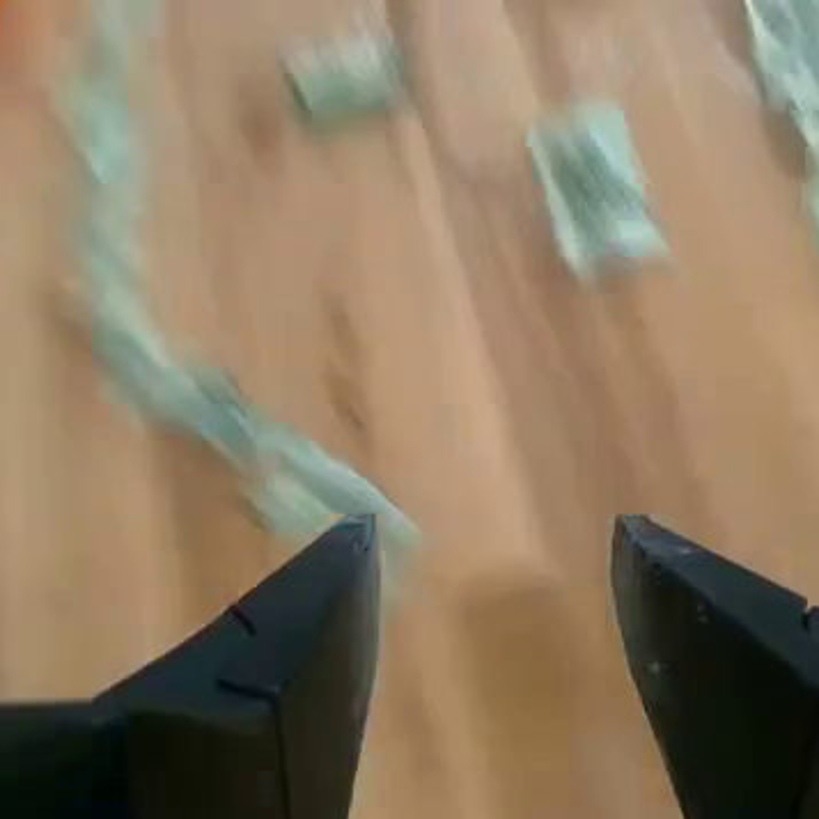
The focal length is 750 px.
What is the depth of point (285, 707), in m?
0.062
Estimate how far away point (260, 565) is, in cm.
25.1
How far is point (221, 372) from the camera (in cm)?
27.2
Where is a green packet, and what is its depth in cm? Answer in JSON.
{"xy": [588, 168], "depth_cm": 25.1}
